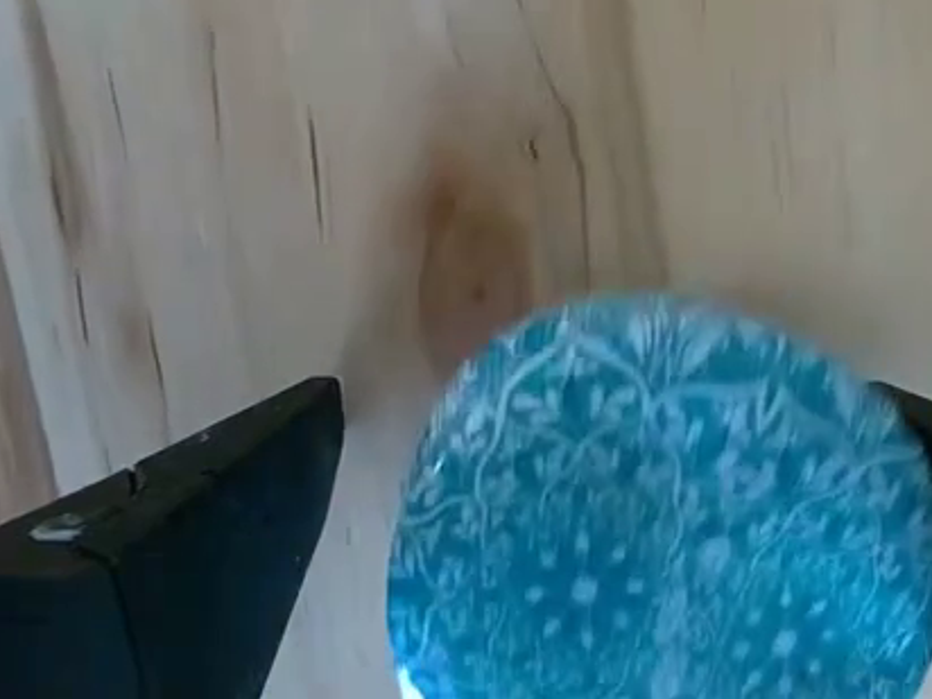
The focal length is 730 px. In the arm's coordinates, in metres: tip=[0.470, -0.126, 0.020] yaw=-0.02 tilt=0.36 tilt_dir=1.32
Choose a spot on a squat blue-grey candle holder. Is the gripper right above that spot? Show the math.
Squat blue-grey candle holder: at (672, 510)
Going straight down, the gripper lands at: (597, 428)
Gap right in the image ≈ 0.002 m
Gap up in the image ≈ -0.002 m
Image right, in the arm's axes = (cos(yaw), sin(yaw)) = (cos(-0.02), sin(-0.02)) = (1.000, -0.020)
Image up, in the arm's axes = (-sin(yaw), cos(yaw)) = (0.020, 1.000)
Move = gap right · image right + gap up · image up = 0.002 · (1.000, -0.020) + (-0.002) · (0.020, 1.000) = (0.002, -0.002) m
New position = tip + move = (0.470, -0.126) + (0.002, -0.002) = (0.472, -0.128) m
Distance to move = √(0.002² + (-0.002)²) = 0.003 m
Lined up (within 0.02 m)? 0.003 < 0.02, so yes
